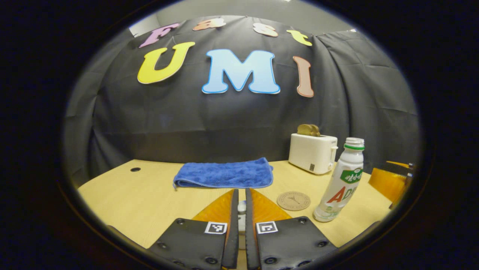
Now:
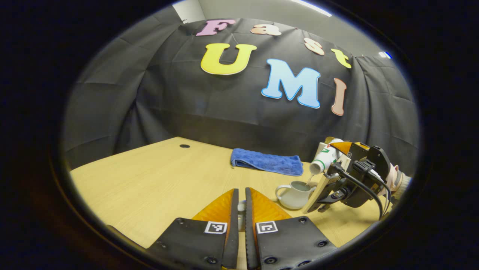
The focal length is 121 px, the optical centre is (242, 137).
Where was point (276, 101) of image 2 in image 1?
[222, 96]
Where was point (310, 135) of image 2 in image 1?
[276, 128]
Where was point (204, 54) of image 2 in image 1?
[142, 64]
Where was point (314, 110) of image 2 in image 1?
[274, 96]
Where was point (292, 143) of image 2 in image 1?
[255, 142]
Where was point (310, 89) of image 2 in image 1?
[264, 72]
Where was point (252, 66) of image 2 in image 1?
[191, 63]
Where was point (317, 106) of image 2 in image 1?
[277, 91]
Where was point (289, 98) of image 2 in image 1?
[238, 88]
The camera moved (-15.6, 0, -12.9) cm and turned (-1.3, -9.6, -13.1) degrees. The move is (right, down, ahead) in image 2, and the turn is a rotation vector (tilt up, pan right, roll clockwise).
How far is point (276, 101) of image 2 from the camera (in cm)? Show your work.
In image 1: (222, 96)
Lens distortion: too large to triangulate
Depth by eye: about 68.1 cm
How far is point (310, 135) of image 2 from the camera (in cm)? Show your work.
In image 1: (276, 128)
Lens distortion: too large to triangulate
Depth by eye: about 69.4 cm
